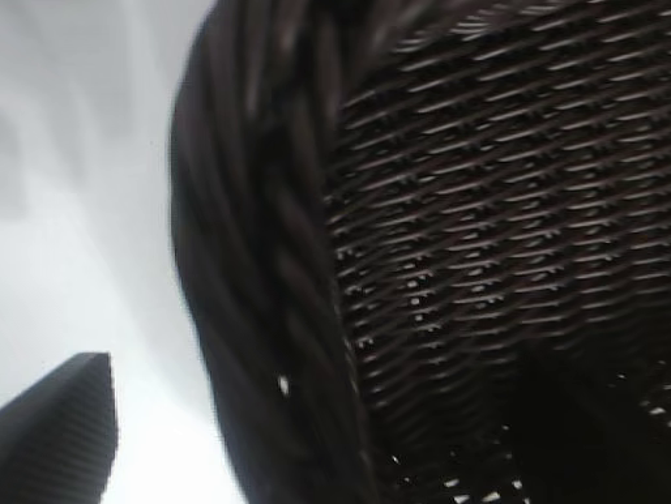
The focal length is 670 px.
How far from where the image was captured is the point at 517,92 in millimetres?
212

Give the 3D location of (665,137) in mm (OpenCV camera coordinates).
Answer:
(110, -38, 229)

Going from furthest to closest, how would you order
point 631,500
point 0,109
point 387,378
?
point 387,378
point 0,109
point 631,500

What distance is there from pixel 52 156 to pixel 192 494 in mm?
110

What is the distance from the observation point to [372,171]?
0.672 ft

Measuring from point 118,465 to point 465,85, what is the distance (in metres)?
0.154

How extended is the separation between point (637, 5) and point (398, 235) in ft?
0.338

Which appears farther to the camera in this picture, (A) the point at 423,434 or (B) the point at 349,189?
(A) the point at 423,434

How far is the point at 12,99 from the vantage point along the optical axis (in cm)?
16.6

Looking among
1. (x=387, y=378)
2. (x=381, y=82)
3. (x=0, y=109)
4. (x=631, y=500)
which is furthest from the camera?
(x=387, y=378)

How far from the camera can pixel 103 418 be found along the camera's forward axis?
4.42 inches

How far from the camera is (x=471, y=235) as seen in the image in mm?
222

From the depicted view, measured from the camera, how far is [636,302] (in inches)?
9.69

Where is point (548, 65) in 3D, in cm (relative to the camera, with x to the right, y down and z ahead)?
(6.7, -5.8, 21.2)

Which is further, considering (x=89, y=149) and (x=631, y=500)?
(x=89, y=149)

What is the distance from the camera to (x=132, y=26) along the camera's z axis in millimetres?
172

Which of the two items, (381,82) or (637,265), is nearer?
(381,82)

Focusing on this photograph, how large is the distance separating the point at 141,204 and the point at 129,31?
0.148 feet

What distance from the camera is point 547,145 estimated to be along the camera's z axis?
220 mm

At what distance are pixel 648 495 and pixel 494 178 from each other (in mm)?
145

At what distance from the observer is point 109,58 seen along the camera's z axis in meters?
0.172

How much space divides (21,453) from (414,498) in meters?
0.174

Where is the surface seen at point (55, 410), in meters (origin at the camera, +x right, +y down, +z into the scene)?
(-0.039, 0.022, 0.093)
